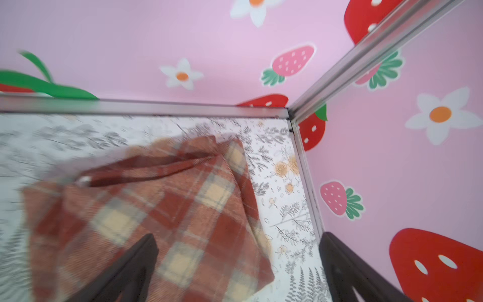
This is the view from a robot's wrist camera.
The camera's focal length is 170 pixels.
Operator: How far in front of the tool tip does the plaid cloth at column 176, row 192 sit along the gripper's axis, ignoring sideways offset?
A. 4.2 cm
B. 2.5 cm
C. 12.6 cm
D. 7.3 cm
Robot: C
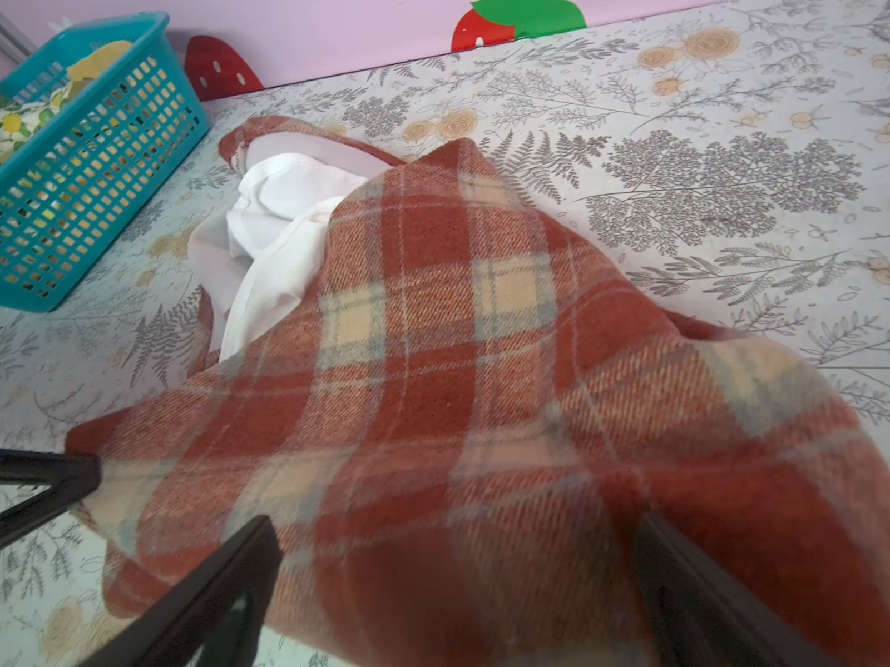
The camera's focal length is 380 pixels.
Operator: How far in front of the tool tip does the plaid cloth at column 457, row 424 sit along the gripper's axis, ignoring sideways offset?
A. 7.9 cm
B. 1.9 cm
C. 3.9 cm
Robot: A
